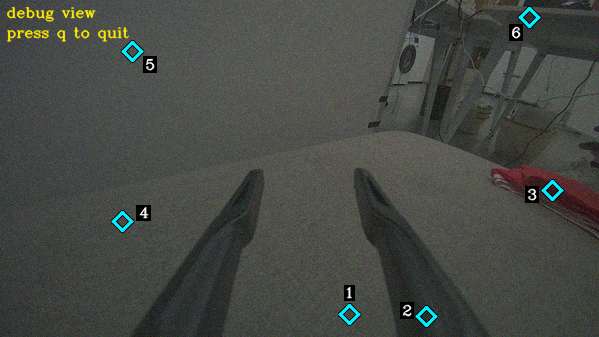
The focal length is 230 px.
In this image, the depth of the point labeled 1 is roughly 14.8 cm.
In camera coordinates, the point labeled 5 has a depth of 37.2 cm.
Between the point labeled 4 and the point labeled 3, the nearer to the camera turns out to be the point labeled 4.
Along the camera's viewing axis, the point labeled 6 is 88.1 cm out.
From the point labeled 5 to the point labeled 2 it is 49.4 cm.
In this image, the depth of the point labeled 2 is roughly 5.2 cm.
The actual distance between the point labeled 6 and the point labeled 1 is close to 136.4 cm.
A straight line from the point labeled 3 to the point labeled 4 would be 54.1 cm long.
